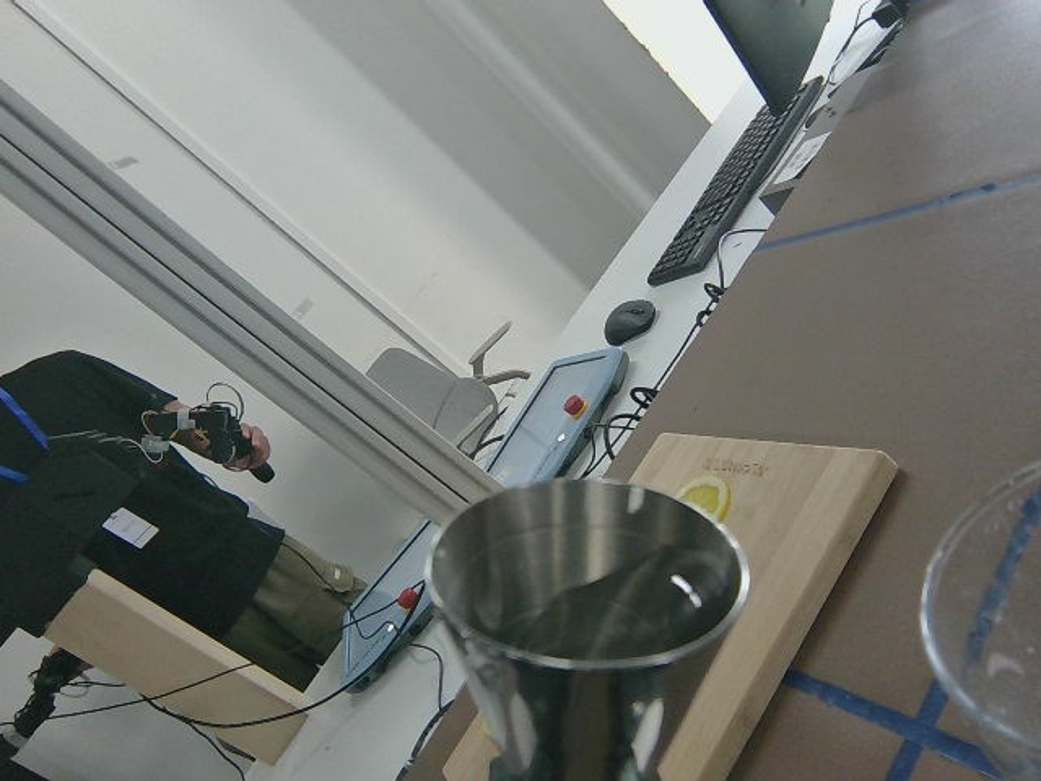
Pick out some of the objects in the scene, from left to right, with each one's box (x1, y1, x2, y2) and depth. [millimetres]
1. blue control box: [343, 521, 438, 693]; 1128 mm
2. wooden cutting board: [444, 434, 896, 781]; 465 mm
3. blue control box: [486, 347, 628, 486]; 1125 mm
4. black computer mouse: [603, 299, 657, 345]; 1174 mm
5. black keyboard: [647, 78, 823, 285]; 1242 mm
6. lemon slice: [677, 473, 730, 522]; 541 mm

